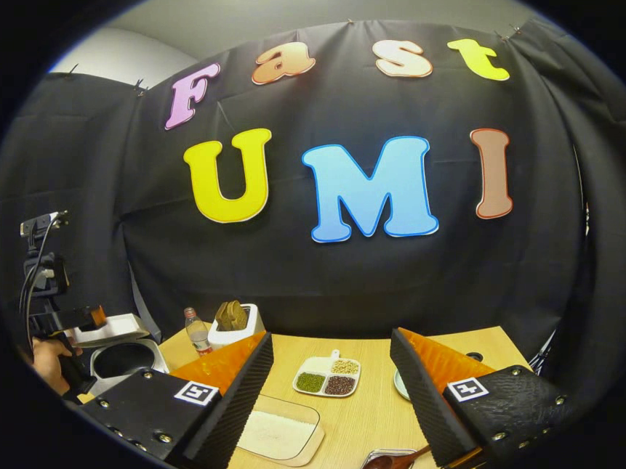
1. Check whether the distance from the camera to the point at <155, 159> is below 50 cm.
no
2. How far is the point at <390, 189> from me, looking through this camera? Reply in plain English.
Relative to the camera, the point at <390, 189> sits at a depth of 57.4 cm.
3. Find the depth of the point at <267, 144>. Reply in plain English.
The point at <267, 144> appears at a camera distance of 63.5 cm.
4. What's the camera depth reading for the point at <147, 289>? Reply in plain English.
The camera is separated from the point at <147, 289> by 77.1 cm.
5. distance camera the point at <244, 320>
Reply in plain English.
Measured from the camera, the point at <244, 320> is 55.4 cm away.
